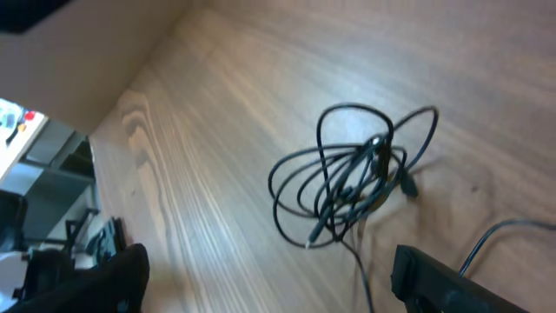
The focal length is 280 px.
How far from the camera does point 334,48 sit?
424 mm

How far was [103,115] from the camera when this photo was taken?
0.830m

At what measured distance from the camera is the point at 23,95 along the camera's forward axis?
0.702m

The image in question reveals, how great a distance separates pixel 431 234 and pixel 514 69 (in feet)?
0.610

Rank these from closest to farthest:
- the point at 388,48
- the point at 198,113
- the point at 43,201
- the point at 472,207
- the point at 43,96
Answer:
the point at 472,207 < the point at 388,48 < the point at 198,113 < the point at 43,96 < the point at 43,201

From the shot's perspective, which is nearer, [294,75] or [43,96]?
[294,75]

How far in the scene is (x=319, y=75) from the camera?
0.422m

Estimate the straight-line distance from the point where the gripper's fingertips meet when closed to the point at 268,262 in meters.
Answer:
0.280

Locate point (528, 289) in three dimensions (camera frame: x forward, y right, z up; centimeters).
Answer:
(22.0, 19.9, -10.5)

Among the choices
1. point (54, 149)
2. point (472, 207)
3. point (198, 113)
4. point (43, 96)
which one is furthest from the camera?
point (54, 149)

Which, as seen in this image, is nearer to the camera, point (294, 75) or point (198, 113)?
point (294, 75)

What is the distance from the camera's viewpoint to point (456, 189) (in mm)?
271

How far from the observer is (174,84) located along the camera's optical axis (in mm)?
663

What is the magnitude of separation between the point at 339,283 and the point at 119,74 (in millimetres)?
794

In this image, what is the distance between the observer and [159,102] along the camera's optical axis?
67.4cm

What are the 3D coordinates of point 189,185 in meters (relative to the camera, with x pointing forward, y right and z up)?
(0.497, -0.150, -0.052)

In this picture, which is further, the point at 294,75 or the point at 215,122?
the point at 215,122

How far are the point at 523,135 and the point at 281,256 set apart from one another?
0.278m

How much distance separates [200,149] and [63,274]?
0.890 feet

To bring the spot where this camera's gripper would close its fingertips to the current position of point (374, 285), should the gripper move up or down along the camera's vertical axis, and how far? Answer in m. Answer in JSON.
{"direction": "down", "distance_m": 0.095}

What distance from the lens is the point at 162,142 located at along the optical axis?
60.2 cm

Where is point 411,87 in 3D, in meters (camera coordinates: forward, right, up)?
(0.334, 0.162, 0.082)

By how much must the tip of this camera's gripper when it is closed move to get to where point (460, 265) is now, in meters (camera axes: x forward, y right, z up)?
(0.154, 0.165, -0.063)

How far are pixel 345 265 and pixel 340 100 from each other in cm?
21.0

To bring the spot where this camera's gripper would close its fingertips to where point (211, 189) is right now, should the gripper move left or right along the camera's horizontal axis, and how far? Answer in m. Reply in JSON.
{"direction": "left", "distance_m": 0.104}

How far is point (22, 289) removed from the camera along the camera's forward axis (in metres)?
0.353

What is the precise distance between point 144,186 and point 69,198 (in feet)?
8.620
